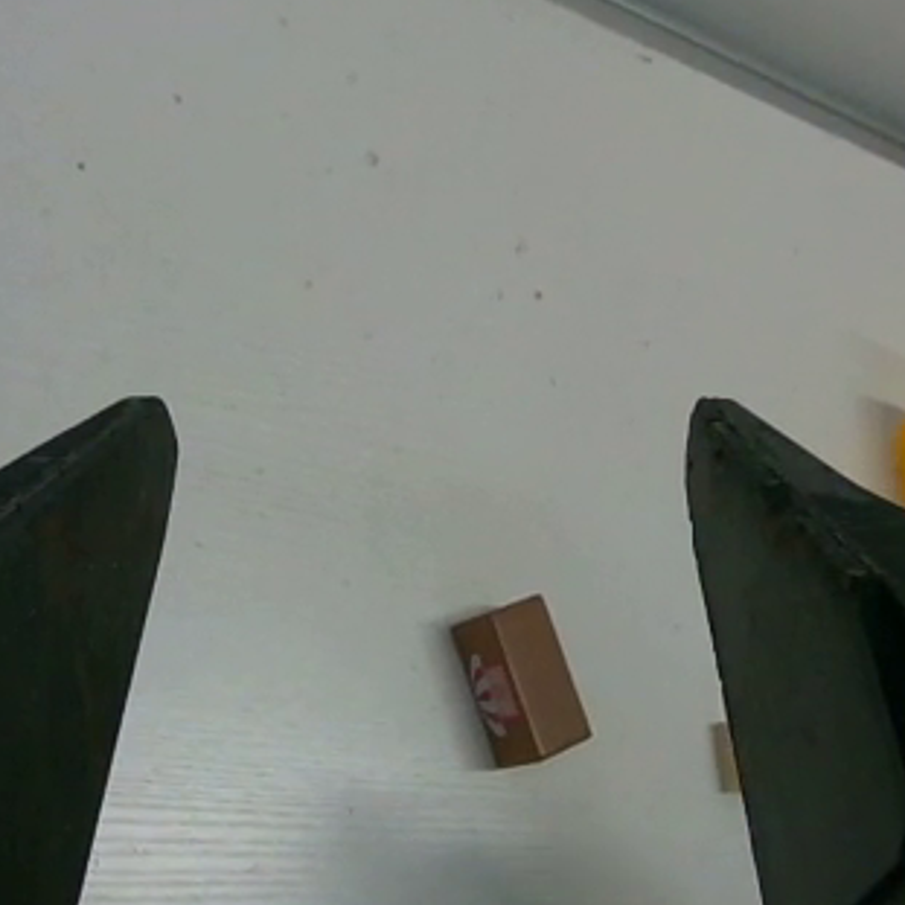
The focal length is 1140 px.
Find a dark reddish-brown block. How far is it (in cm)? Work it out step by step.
Pixel: (522, 679)
Endpoints: (494, 610), (547, 758)
Apparent size = sqrt((547 - 494)^2 + (758 - 610)^2) = 157 px
Physical size: about 5.6 cm
Distance from the camera = focal length * physical size / apparent size = 1140 * 5.6 / 157 = 40.7 cm
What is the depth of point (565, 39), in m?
0.634
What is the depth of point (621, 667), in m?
0.480
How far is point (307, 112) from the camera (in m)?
0.518
